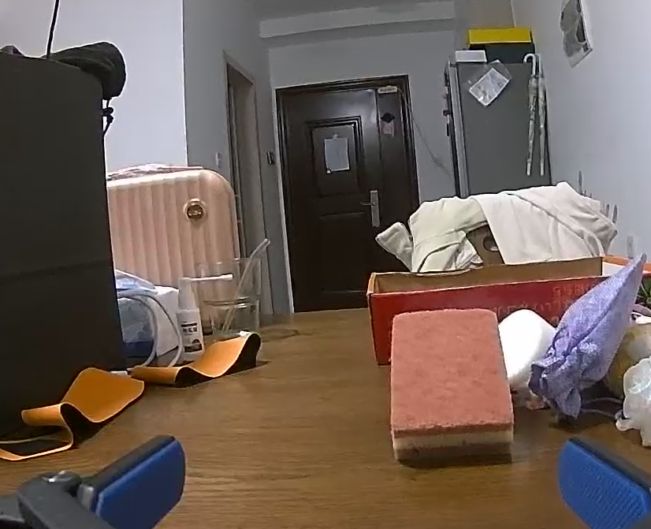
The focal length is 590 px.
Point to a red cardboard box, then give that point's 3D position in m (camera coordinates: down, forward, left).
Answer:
(521, 292), at (0.026, 0.545, -0.188)

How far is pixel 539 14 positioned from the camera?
3.01 m

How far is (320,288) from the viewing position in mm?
5189

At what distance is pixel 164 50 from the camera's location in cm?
298.4

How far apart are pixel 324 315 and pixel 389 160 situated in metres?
4.25

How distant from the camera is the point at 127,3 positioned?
299.0cm

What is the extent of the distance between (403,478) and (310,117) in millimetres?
4982

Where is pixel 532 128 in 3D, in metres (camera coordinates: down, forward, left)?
(-0.799, 3.193, -1.179)

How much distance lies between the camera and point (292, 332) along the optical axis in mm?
795

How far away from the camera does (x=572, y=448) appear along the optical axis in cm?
12.4

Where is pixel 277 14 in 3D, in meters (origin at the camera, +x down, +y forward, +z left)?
(-2.105, 4.654, 0.435)

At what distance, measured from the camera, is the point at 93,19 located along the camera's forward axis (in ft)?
9.90

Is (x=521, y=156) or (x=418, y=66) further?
(x=418, y=66)

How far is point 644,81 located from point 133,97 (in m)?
2.50

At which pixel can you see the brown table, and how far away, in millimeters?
(297, 431), 400 millimeters

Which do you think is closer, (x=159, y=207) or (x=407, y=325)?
(x=407, y=325)

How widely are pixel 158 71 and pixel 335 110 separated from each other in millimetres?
2303

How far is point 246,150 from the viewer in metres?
4.41

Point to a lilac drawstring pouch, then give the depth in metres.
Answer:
(593, 333), 0.342 metres

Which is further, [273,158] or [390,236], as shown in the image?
[273,158]

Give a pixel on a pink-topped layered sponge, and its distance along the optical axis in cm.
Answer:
(449, 385), 33.2 cm
